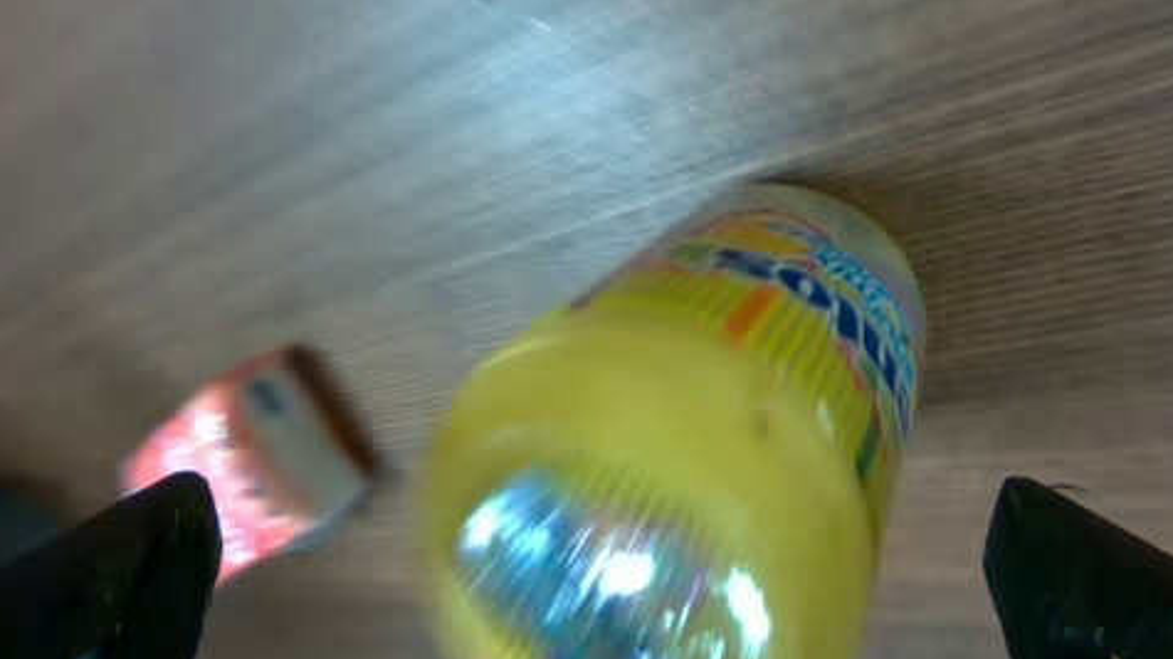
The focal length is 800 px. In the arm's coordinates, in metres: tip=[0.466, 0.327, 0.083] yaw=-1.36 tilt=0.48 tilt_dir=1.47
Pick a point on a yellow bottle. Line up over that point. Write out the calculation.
Yellow bottle: pixel (672, 435)
Where the gripper would land: (600, 513)
Offset right in the image ~ 0.011 m
Offset up in the image ~ 0.016 m
Image right, in the arm's axes = (cos(yaw), sin(yaw)) = (cos(-1.36), sin(-1.36)) = (0.209, -0.978)
Image up, in the arm's axes = (-sin(yaw), cos(yaw)) = (0.978, 0.209)
Move = offset right * image right + offset up * image up = 0.011 * (0.209, -0.978) + 0.016 * (0.978, 0.209) = (0.018, -0.007) m
New position = tip + move = (0.466, 0.327) + (0.018, -0.007) = (0.484, 0.320) m
Distance to move = sqrt(0.018**2 + (-0.007)**2) = 0.019 m
Already lined up (within 0.02 m)? 0.019 < 0.02, so yes
